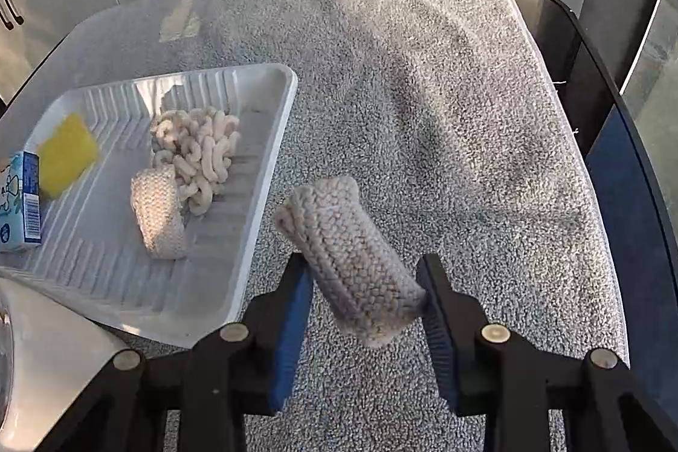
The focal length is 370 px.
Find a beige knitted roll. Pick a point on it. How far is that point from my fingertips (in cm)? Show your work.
Where the fingertips would meet: at (365, 273), depth ~ 12.9 cm
Beige knitted roll: at (350, 259), depth ~ 10.3 cm
Forward = object depth - fingertip depth = 10.3 - 12.9 = -2.6 cm
Right of the fingertips ~ -0.4 cm
Down from the fingertips ~ -1.1 cm
Distance = sqrt(forward**2 + right**2 + down**2) = sqrt((-2.6)**2 + (-0.4)**2 + (-1.1)**2) = 2.9 cm
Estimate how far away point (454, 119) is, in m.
0.25
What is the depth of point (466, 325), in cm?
8.1
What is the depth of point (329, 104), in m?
0.27
